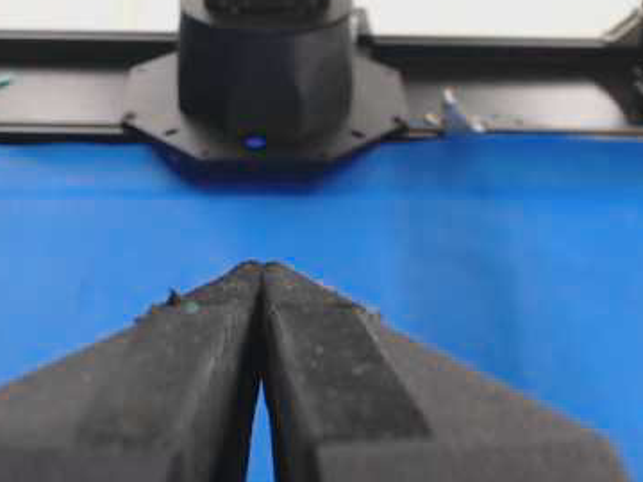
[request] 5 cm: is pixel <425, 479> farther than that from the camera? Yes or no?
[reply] yes
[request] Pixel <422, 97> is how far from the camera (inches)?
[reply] I'd say 34.6 in.
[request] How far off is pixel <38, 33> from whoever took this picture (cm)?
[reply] The camera is 92.4 cm from pixel <38, 33>.
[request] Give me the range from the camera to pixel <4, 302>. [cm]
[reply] 63.5 cm from the camera.
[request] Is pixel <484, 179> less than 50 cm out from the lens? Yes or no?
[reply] no
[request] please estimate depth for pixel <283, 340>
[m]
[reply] It's roughly 0.126 m from the lens.
